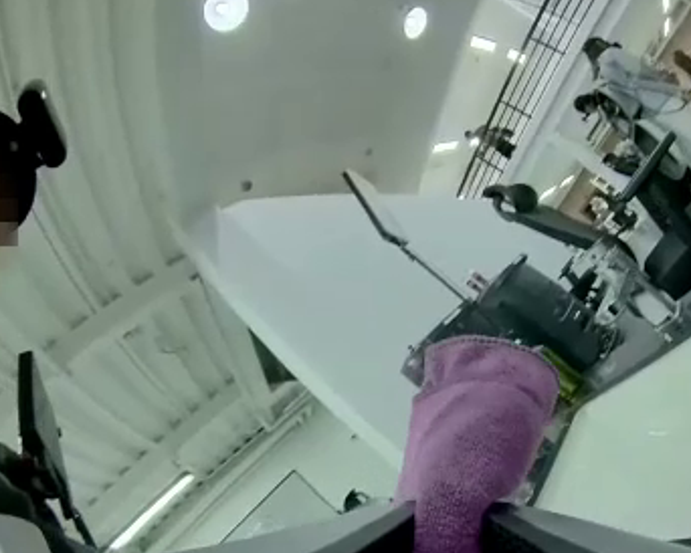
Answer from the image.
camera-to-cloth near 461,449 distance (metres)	0.09
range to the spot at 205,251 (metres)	1.55
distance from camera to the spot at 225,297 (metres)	1.52
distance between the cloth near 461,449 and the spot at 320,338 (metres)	1.17
